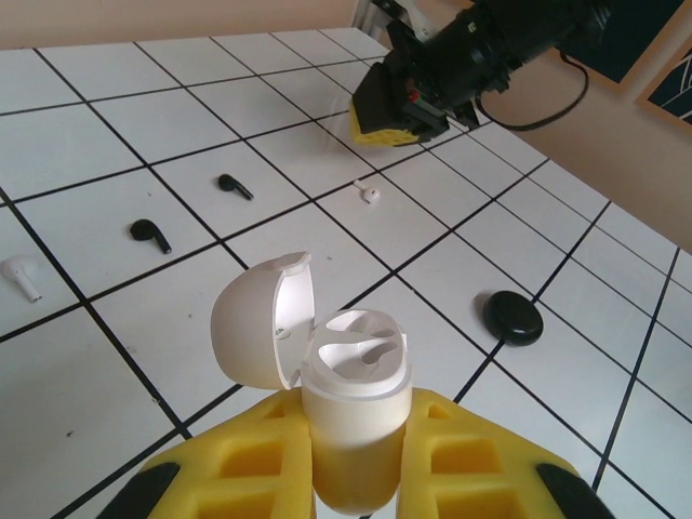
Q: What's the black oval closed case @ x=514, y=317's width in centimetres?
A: Side to side, the width of the black oval closed case @ x=514, y=317 is about 5.0 cm.
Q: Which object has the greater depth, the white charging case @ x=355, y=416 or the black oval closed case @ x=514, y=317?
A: Comparing the white charging case @ x=355, y=416 with the black oval closed case @ x=514, y=317, the object at greater depth is the black oval closed case.
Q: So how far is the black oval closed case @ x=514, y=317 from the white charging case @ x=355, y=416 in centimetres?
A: Measured in 3D, the distance from the black oval closed case @ x=514, y=317 to the white charging case @ x=355, y=416 is 29.9 cm.
